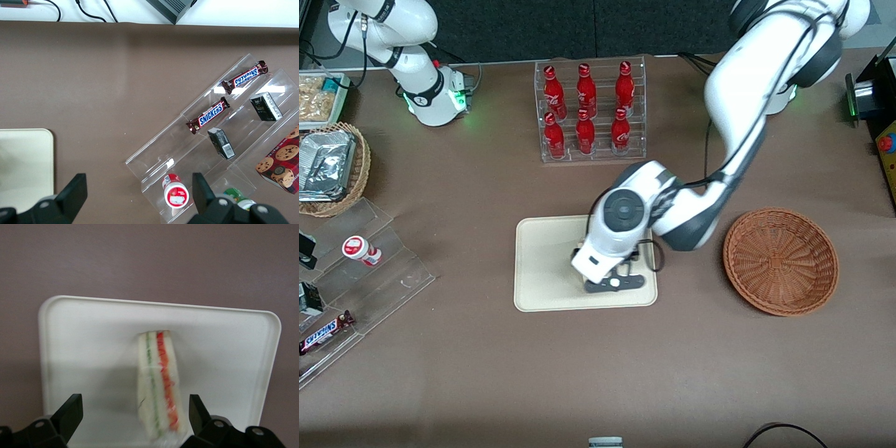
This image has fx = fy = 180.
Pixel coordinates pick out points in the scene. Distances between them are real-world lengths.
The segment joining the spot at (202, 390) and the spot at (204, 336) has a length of 3.9 in.
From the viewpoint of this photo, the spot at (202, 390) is 12.7 in away.
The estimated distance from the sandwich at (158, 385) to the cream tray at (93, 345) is 4.8 in.
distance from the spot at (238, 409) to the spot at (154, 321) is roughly 9.2 in
